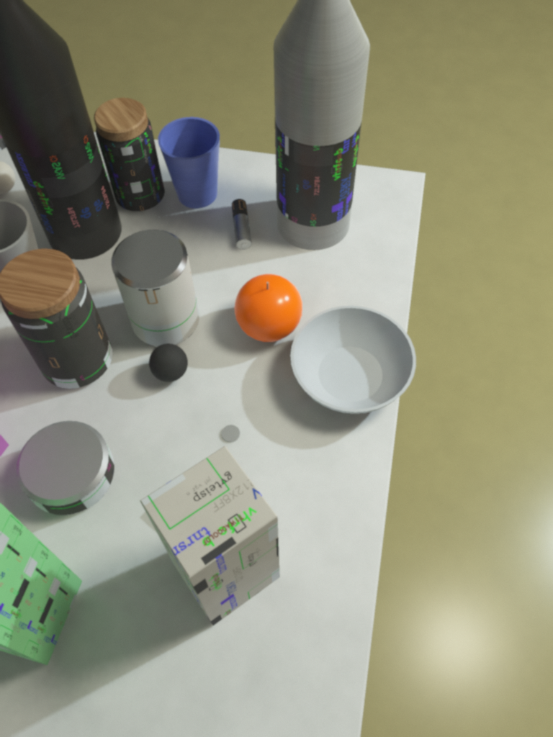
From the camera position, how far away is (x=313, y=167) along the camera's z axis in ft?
2.28

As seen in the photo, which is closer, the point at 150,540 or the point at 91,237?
the point at 150,540

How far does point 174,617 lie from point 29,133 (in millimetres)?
463

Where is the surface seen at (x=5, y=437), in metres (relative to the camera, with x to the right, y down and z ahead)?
(-0.271, 0.069, 0.686)

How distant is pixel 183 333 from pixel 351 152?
0.836ft

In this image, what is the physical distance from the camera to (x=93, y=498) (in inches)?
25.00

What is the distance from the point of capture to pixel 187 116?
1827mm

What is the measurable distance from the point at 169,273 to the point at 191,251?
0.536 feet

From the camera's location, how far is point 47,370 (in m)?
0.68

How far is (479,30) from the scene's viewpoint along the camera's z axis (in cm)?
199.9

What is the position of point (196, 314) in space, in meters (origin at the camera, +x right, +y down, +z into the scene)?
(-0.086, -0.058, 0.732)

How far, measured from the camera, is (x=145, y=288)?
646 mm

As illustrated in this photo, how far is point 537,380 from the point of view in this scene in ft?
4.60

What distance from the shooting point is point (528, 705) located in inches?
43.21

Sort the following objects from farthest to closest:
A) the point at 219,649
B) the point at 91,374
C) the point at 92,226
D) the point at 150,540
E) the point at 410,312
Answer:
1. the point at 410,312
2. the point at 92,226
3. the point at 91,374
4. the point at 150,540
5. the point at 219,649

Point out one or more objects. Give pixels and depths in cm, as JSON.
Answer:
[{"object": "bowl", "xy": [353, 359], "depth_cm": 72.2}, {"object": "jar", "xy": [129, 153], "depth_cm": 75.6}]

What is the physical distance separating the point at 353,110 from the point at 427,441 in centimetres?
81.7
